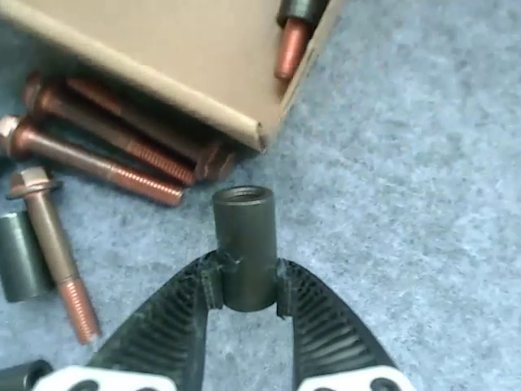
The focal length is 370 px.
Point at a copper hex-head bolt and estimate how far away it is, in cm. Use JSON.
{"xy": [31, 183], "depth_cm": 14.0}
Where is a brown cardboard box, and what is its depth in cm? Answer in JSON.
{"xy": [201, 54], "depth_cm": 14.8}
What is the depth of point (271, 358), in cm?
15.4
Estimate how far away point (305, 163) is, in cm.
15.0
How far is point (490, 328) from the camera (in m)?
0.150
